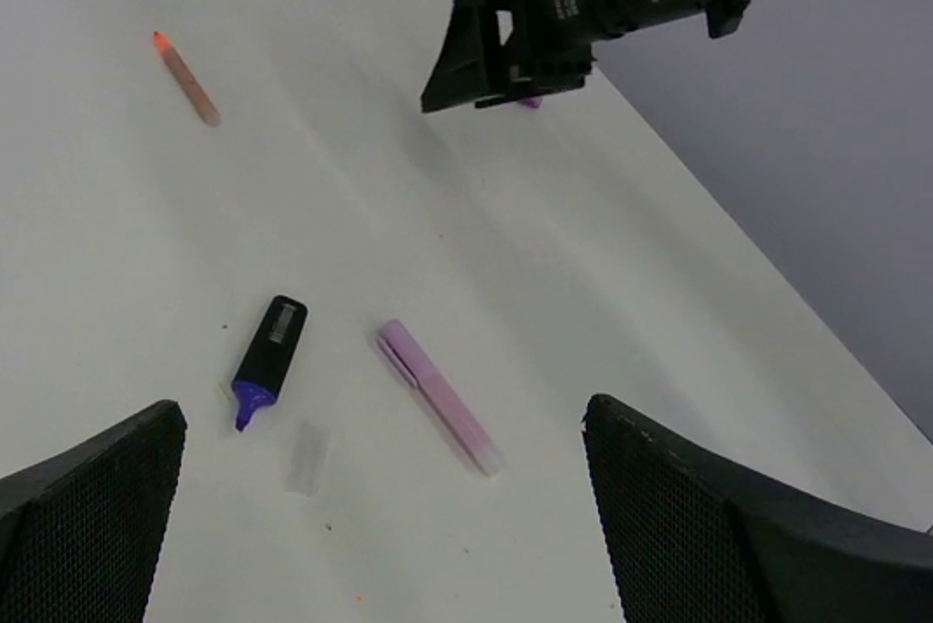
Lateral offset direction of the marker located at (258, 381) relative to the TCP: left or right?

Left.

Give the depth of the pale pink-lilac pen located at (398, 346) relative to the camera. Give it in centimeters.

Approximately 44.2 cm.

How far ahead of the fingertips is the marker located at (258, 381), measured along the gripper's pointing direction, in centimeters?

Approximately 14.3 cm.

How far left or right should I steer the arm to line up with the pale pink-lilac pen located at (398, 346), in centimeters?

1.0 cm to the right.

